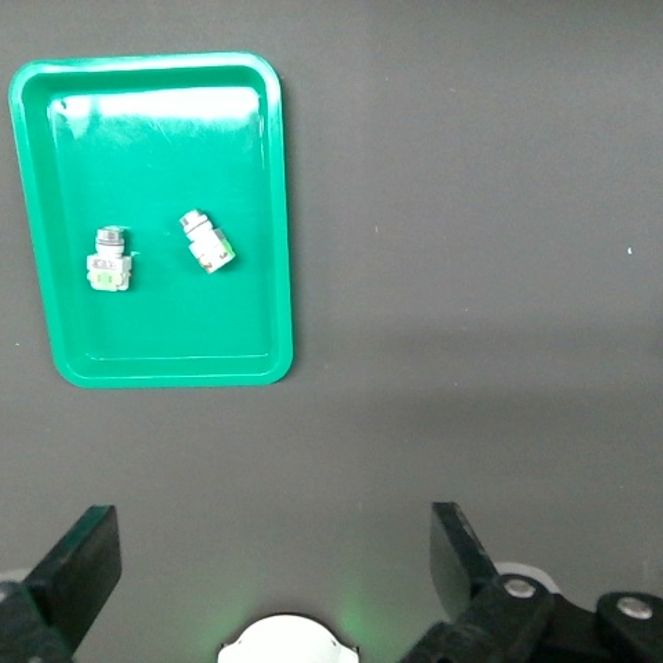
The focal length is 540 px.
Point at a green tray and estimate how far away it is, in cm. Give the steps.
Location: (130, 144)
Endpoints: (143, 57), (159, 386)
Size in pixels = sqrt((159 - 143)**2 + (386 - 57)**2) = 329 px
Real size ~ 33.0 cm
Distance from the camera = focal length * real size / size in pixels = 540 * 33.0 / 329 = 54.2 cm
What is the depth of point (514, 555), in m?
0.669
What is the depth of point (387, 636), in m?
0.712
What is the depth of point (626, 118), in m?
0.525
